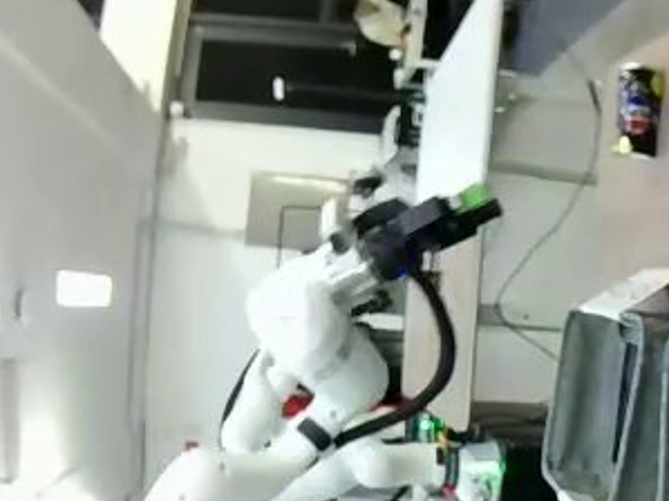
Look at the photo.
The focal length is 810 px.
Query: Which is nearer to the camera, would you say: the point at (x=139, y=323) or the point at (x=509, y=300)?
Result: The point at (x=509, y=300).
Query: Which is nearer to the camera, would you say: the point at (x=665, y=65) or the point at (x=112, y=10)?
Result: The point at (x=665, y=65).
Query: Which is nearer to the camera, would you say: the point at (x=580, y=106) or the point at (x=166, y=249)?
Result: The point at (x=580, y=106).
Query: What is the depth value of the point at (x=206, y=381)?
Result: 5.29 m.
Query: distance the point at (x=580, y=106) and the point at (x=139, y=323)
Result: 3.76 m.
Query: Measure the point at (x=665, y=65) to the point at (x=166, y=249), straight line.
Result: 4.71 m.
